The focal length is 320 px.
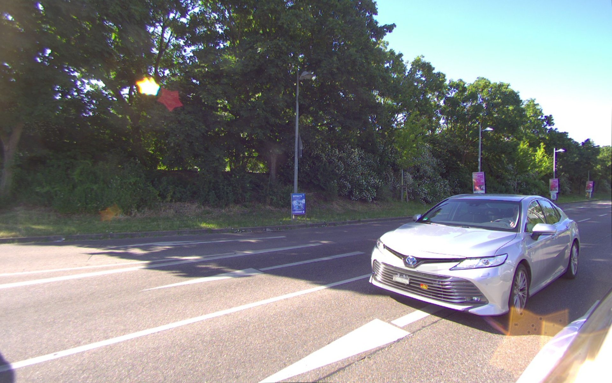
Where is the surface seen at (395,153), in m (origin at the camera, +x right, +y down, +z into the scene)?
(6.80, -2.40, 22.99)

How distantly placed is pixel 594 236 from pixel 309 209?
36.3 ft

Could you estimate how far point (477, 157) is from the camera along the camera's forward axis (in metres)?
29.7

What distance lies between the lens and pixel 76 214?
11346mm

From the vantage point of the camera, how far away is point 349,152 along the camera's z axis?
23.4m

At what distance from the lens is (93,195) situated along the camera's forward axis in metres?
11.8

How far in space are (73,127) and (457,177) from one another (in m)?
28.9

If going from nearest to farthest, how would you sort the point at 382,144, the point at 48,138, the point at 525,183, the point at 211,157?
the point at 211,157, the point at 48,138, the point at 382,144, the point at 525,183

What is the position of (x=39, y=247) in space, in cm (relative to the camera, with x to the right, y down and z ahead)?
(-652, 142, 787)

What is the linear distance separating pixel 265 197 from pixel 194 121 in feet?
17.5

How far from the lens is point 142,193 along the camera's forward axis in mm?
12702

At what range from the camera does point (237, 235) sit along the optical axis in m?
10.2

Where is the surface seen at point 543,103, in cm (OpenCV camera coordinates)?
(3639, -1212, 4762)

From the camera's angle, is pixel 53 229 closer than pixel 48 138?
Yes

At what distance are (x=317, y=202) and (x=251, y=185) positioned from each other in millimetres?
3980

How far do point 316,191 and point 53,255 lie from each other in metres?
14.1

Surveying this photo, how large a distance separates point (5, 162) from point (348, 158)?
55.8 feet

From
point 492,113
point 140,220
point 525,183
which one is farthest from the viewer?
point 525,183

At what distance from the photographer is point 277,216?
1413 cm

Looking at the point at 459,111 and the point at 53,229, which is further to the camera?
the point at 459,111

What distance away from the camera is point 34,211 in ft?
35.3

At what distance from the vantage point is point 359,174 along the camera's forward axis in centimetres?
2130

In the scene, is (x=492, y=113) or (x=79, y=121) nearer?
(x=79, y=121)
